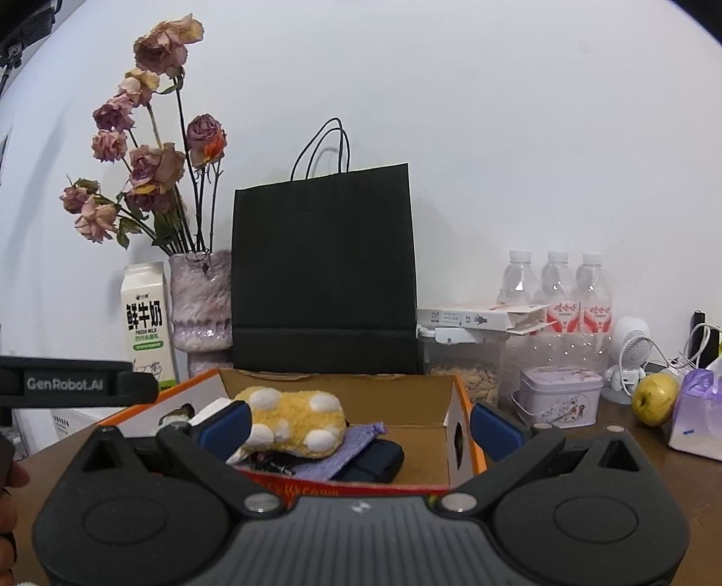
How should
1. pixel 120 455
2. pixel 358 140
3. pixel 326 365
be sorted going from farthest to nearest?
1. pixel 358 140
2. pixel 326 365
3. pixel 120 455

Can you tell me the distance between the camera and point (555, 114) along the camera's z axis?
0.41m

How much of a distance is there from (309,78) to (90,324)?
0.78m

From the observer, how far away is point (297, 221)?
41.3 centimetres

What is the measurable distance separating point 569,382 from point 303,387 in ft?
1.10

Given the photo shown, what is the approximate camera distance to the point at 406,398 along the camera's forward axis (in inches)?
15.71

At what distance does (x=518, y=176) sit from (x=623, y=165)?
0.718 feet

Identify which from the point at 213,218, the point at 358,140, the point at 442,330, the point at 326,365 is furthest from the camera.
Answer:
the point at 213,218

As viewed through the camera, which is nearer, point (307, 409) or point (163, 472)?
point (163, 472)

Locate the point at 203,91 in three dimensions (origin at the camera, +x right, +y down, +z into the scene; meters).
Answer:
(-0.333, -0.490, 0.516)

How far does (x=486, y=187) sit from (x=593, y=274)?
213mm

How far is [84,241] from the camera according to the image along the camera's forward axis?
636 millimetres

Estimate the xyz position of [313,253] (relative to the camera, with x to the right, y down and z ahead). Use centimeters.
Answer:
(-6.1, -9.1, 41.2)

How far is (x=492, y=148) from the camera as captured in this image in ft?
1.46

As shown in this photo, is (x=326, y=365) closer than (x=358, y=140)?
Yes

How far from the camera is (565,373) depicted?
381mm

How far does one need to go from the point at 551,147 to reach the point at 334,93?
14.74 inches

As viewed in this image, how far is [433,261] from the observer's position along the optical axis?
0.49 meters

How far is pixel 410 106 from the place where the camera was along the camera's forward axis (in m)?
0.46

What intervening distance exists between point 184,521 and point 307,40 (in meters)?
0.72

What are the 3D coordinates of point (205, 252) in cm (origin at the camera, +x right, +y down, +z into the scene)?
(-22.3, -10.5, 43.3)

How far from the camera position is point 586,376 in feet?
1.17

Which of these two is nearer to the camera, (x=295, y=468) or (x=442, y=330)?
(x=295, y=468)
